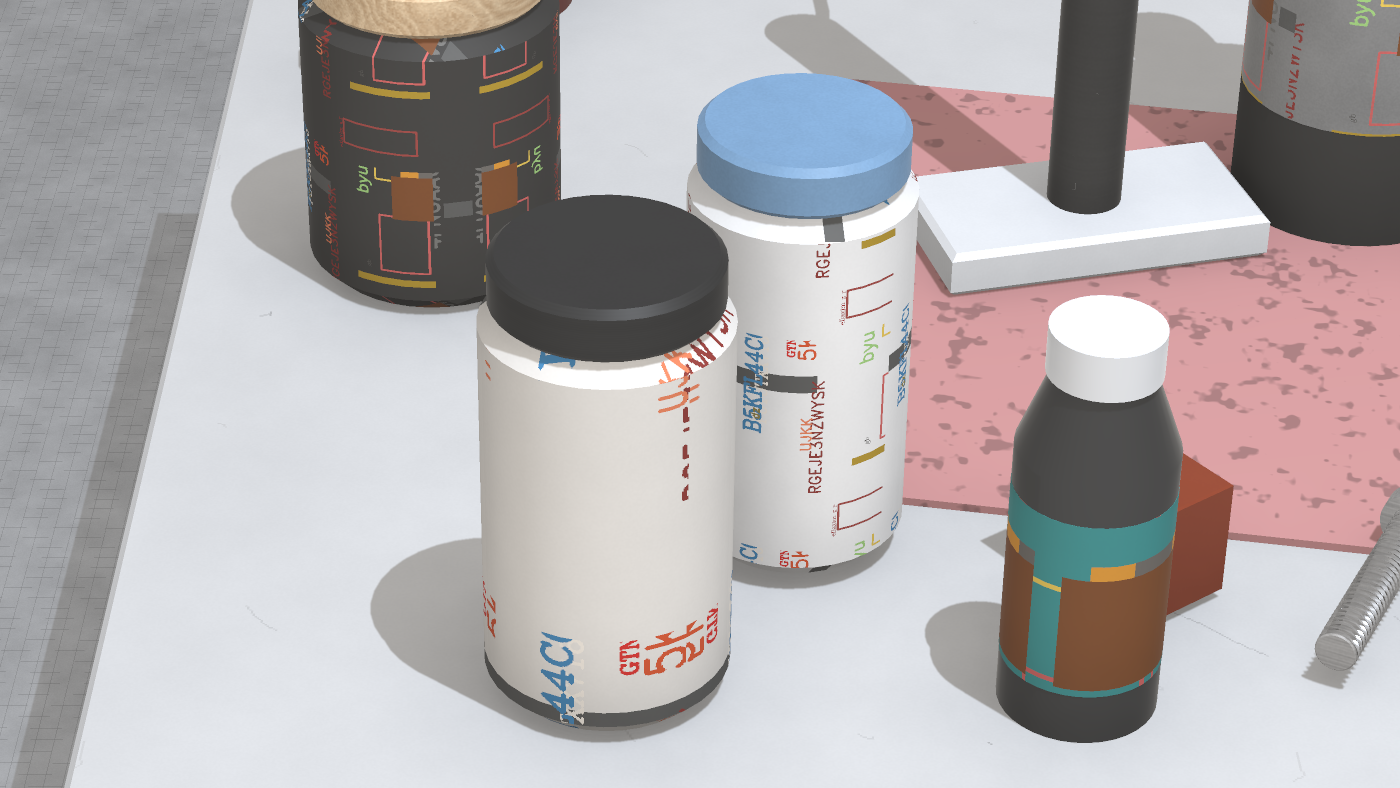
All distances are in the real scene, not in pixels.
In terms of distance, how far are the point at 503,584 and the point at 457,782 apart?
0.170ft

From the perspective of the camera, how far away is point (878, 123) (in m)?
0.927

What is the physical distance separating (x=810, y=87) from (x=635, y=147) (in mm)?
249

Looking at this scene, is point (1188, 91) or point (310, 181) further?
point (1188, 91)

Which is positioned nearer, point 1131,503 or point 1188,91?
point 1131,503

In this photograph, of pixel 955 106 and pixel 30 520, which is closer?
pixel 955 106

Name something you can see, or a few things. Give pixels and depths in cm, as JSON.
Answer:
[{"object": "bottle", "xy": [1091, 527], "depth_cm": 88.2}]

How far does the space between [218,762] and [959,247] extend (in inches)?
12.36

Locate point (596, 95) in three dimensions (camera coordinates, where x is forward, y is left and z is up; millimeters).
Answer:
(1218, 36, 103)

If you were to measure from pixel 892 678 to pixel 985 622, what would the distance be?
0.037m

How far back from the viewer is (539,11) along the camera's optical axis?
1.066 m

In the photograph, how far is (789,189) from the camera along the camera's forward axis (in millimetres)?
907

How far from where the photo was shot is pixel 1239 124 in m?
1.148

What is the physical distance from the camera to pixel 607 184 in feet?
3.823

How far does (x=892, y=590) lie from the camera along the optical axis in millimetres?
975

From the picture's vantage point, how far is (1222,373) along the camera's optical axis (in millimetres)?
1067

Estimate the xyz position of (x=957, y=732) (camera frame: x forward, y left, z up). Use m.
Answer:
(0.922, -0.067, -0.089)

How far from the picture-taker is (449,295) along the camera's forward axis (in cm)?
108.9
